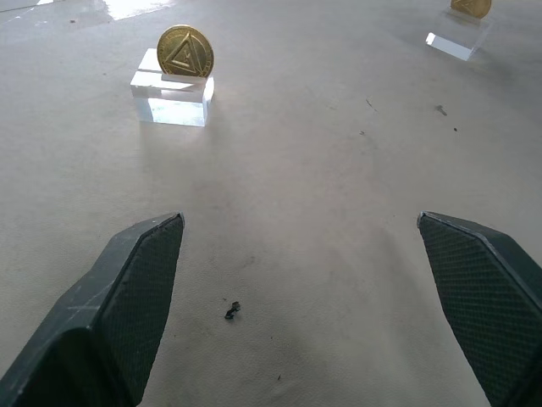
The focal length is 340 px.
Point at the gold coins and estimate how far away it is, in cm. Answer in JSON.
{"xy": [185, 52], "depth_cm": 14.6}
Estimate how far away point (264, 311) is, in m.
0.11
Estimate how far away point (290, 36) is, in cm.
22.3
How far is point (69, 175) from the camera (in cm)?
13.0
